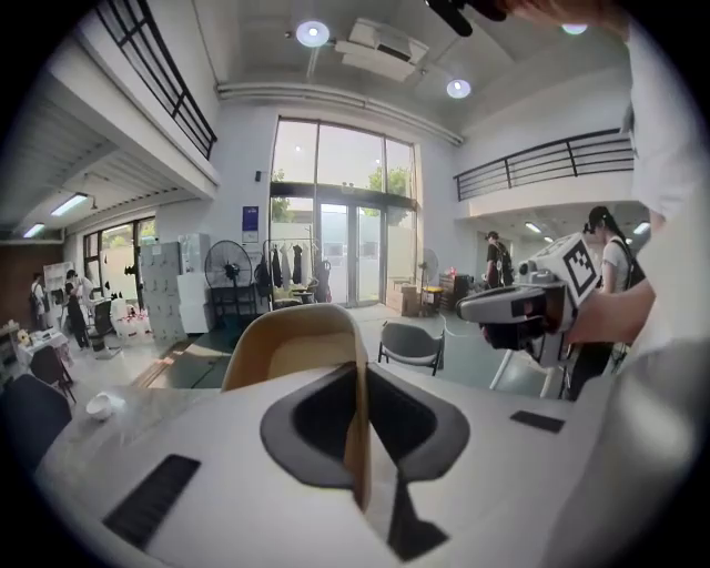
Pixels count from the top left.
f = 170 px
- Give me the range from the camera to the point at column 493, row 333. Answer in a sentence.
- Seen from the camera, the point at column 493, row 333 lies at a depth of 0.17 m.
- From where the camera sits, does the point at column 221, row 172 lie nearer than the point at column 416, row 188?
- yes
- Need depth of the point at column 419, row 317 from the camera. Answer in a sentence.
- From the lens, the point at column 419, row 317 is about 3.40 m away.
- I want to know how far the point at column 424, row 256 is from the camera. Answer in a sentence.
- In camera coordinates, the point at column 424, row 256 has a depth of 3.90 m.
